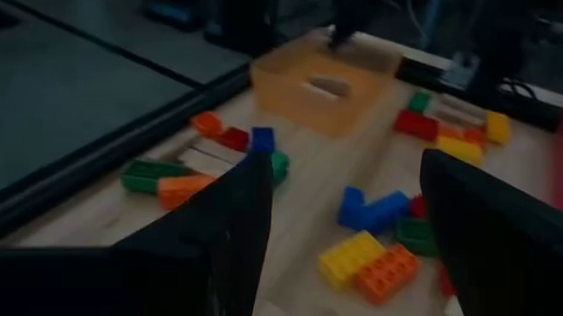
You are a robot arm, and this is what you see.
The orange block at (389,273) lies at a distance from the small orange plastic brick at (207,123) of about 31 cm.
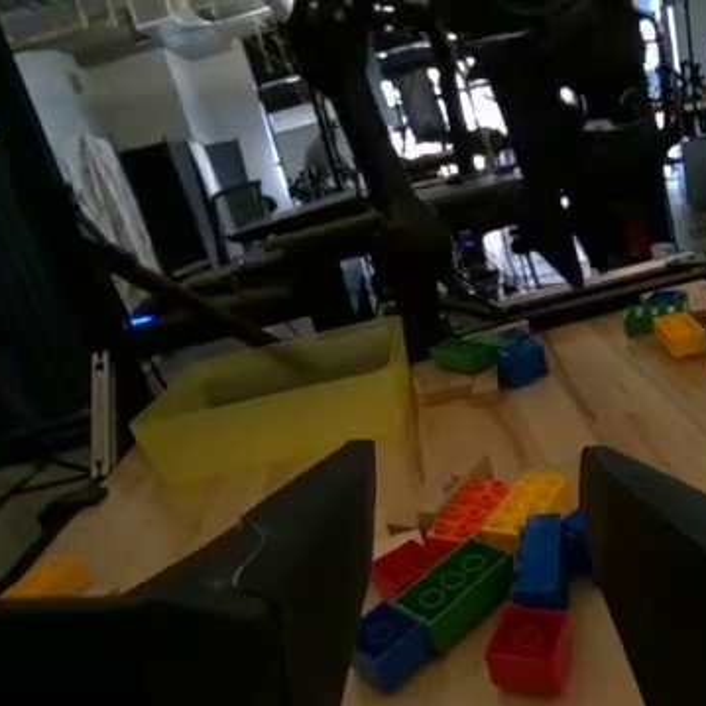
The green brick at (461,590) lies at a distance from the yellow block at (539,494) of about 10 cm.
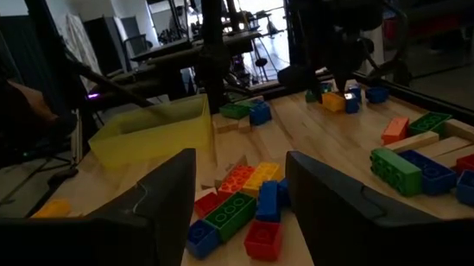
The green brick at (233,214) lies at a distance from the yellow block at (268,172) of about 10 cm.
